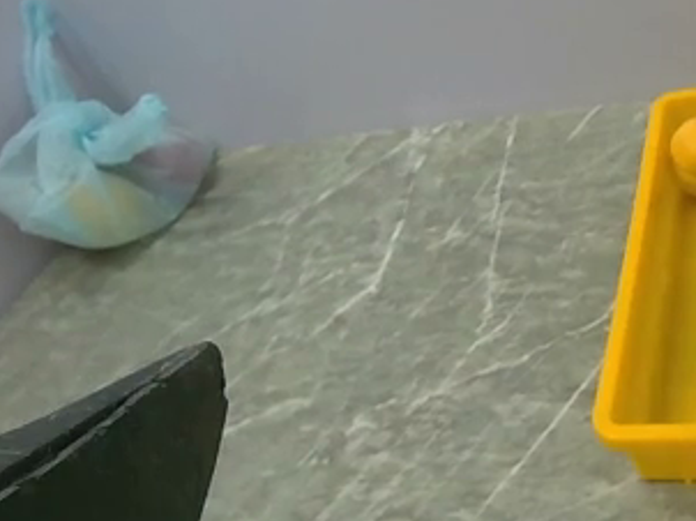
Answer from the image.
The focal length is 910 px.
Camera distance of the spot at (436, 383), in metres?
0.691 metres
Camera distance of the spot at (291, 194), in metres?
1.010 metres
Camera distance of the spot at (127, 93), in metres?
1.185 metres
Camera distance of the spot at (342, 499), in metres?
0.646 metres
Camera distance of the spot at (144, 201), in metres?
1.042 metres
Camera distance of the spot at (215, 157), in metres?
1.163 metres
